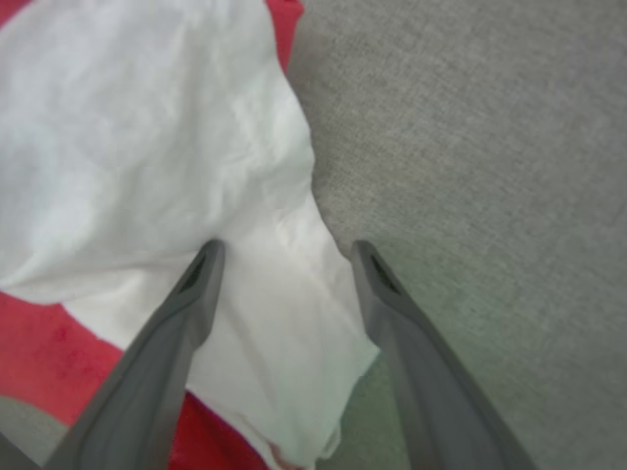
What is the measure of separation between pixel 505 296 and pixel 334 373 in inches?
2.53

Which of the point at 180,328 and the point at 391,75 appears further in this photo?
the point at 391,75

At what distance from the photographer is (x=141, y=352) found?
67mm

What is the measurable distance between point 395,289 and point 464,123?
0.065m

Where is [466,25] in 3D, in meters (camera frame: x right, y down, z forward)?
(0.053, -0.072, 0.112)

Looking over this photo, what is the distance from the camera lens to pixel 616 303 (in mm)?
114

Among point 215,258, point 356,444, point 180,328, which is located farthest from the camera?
point 356,444

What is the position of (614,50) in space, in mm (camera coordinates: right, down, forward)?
(103, -63, 112)

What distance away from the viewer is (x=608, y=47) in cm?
11.2

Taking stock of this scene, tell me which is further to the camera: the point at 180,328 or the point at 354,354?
the point at 354,354

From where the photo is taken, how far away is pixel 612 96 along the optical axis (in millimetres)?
112

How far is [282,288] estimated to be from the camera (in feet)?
0.370

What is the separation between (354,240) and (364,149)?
32 millimetres

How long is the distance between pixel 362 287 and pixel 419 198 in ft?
0.130

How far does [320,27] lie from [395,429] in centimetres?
14.7

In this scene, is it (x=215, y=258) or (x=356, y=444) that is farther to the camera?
(x=356, y=444)

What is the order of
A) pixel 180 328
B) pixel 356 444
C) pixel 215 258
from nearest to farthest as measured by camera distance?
pixel 180 328, pixel 215 258, pixel 356 444

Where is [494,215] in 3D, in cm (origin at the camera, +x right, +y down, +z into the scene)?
(6.1, -0.7, 11.3)

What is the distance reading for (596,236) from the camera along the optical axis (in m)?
0.113

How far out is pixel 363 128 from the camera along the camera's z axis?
0.369 feet

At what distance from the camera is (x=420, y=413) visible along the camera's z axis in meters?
0.064

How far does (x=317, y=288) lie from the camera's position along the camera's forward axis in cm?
11.4

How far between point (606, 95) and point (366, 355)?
121 millimetres
